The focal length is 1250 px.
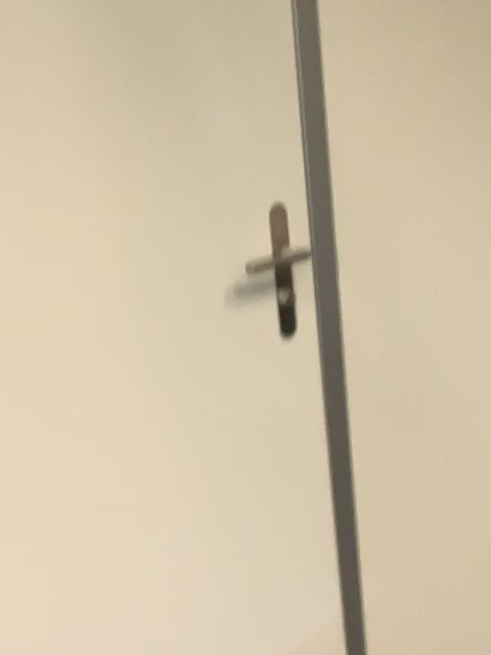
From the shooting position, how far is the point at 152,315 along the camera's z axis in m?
1.92

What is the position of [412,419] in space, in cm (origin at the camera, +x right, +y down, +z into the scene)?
(32, 17, 238)

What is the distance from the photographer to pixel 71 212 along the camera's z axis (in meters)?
1.80

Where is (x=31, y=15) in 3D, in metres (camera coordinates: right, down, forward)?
(-0.30, -0.43, 1.70)

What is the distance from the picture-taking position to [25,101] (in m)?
1.72

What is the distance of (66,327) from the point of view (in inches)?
71.5

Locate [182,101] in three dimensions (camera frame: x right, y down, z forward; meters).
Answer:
(-0.10, -0.35, 1.91)

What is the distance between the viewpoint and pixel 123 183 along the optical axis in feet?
6.08

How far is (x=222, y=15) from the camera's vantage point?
193 cm

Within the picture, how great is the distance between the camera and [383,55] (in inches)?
86.5

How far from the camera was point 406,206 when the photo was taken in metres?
2.29

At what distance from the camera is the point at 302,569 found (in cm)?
222
